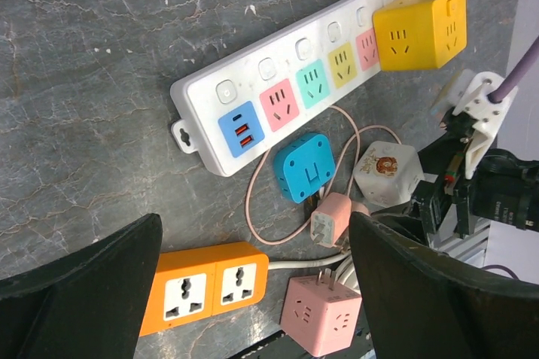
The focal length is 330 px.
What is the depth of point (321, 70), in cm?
28.9
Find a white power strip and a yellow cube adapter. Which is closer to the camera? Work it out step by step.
White power strip: at (247, 99), depth ≈ 25.0 cm
Yellow cube adapter: at (420, 23), depth ≈ 28.3 cm
Compare the depths: 25.0 < 28.3
Answer: white power strip
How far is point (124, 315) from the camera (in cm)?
10.7
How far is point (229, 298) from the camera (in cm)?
27.8
